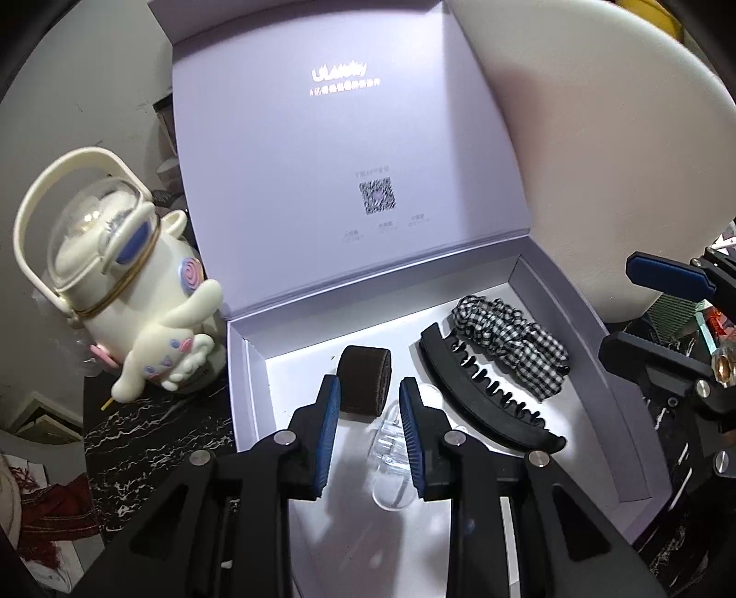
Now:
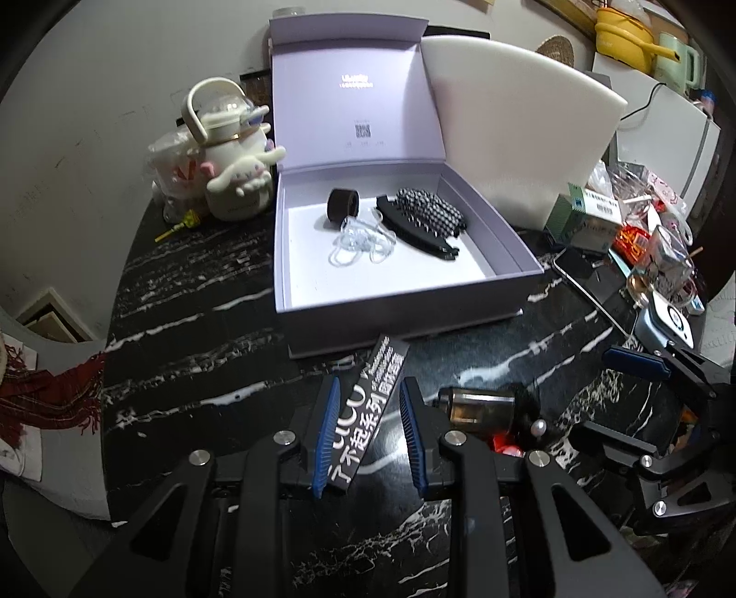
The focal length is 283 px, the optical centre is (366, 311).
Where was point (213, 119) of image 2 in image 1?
[67, 264]
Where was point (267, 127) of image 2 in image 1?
[180, 220]
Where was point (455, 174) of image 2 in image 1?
[555, 267]
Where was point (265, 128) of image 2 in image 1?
[175, 226]
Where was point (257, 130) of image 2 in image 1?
[150, 256]
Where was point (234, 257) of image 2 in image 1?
hidden
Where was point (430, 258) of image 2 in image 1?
hidden
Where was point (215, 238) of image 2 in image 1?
[171, 420]
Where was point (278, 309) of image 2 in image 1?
out of view
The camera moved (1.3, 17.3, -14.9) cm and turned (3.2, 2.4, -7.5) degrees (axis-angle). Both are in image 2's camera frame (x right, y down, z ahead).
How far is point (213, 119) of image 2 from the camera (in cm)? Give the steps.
In image 1: (67, 264)
Lens distortion: too large to triangulate
Depth by eye ≈ 22.4 cm
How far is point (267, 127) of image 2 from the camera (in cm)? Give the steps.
In image 1: (180, 220)
Lens distortion: too large to triangulate
Depth by eye ≈ 28.6 cm
